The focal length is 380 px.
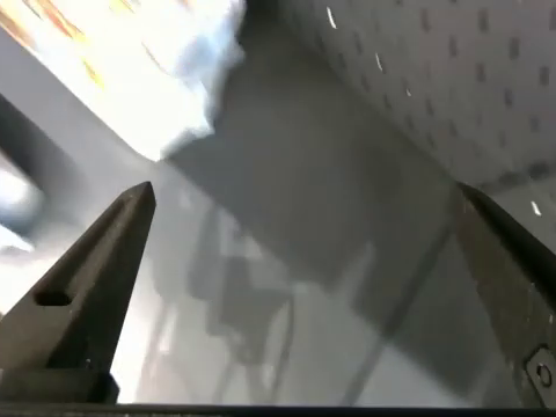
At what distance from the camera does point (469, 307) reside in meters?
0.32

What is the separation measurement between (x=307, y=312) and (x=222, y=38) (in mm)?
184

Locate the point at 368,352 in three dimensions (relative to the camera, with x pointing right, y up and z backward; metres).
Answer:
(0.065, -0.104, -0.276)

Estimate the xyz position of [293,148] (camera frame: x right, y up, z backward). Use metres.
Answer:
(0.011, 0.046, -0.297)

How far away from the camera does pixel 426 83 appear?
274mm

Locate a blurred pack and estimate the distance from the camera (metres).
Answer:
(132,58), 0.176 metres

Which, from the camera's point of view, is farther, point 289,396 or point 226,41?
point 289,396

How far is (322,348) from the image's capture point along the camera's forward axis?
266 millimetres

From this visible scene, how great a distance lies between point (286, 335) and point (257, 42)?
0.737 ft

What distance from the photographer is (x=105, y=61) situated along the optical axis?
183 millimetres

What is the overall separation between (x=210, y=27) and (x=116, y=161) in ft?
0.38

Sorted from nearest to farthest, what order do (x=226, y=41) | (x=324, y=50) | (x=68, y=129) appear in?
(x=226, y=41) → (x=68, y=129) → (x=324, y=50)

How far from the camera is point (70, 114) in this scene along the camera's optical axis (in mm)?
251

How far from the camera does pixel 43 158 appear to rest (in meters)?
0.24

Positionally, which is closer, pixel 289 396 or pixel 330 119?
pixel 289 396

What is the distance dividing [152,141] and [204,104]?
0.04 m

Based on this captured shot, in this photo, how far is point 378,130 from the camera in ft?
1.05

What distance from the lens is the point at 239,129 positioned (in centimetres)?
28.6
